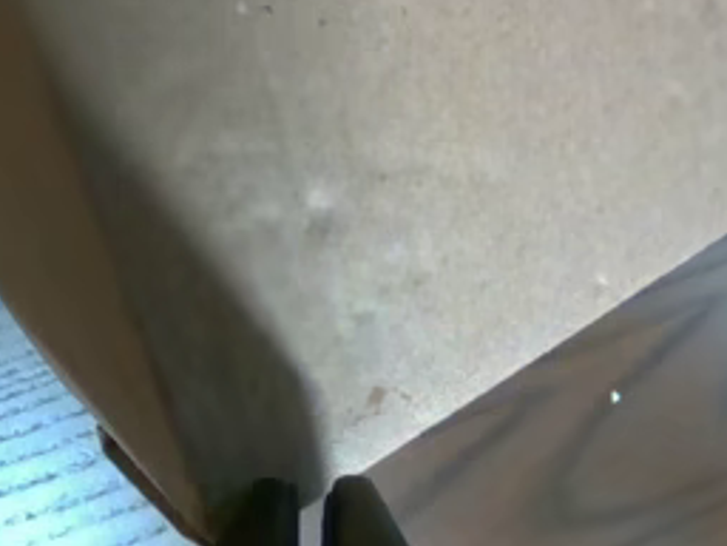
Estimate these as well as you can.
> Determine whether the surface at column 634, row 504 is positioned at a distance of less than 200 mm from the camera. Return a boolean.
False
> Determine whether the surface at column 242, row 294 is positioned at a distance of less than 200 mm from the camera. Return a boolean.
True
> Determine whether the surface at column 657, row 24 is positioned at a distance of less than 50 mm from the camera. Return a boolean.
False
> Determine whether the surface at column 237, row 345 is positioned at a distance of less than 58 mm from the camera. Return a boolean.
False
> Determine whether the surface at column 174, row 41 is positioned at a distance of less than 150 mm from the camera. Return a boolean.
True
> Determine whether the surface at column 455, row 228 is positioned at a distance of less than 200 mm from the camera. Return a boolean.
True
